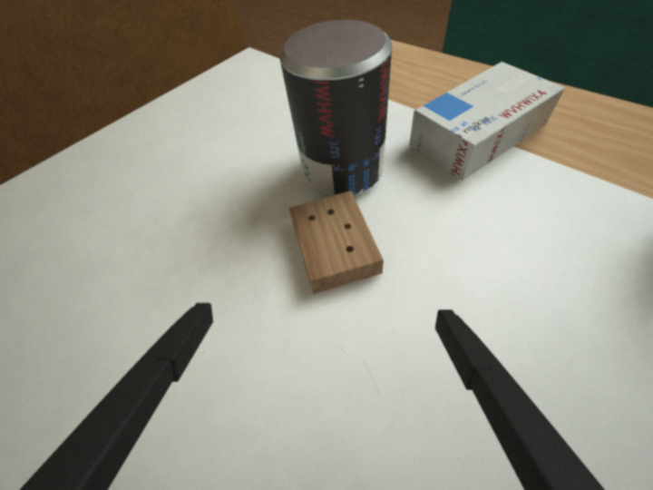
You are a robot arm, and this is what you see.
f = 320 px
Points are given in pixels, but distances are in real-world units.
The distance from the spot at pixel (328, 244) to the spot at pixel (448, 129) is 13.8 cm.
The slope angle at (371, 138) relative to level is 90°.
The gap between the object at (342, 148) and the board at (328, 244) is 0.7 cm.
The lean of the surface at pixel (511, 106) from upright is 90°.
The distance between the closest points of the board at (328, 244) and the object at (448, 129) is 8.9 cm.
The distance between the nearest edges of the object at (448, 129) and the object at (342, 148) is 3.3 cm.
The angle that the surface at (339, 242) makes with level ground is 0°.
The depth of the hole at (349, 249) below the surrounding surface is 0.7 cm.
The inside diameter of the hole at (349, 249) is 0.6 cm.
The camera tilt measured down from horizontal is 55°.
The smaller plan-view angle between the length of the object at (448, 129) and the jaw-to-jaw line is 37°.
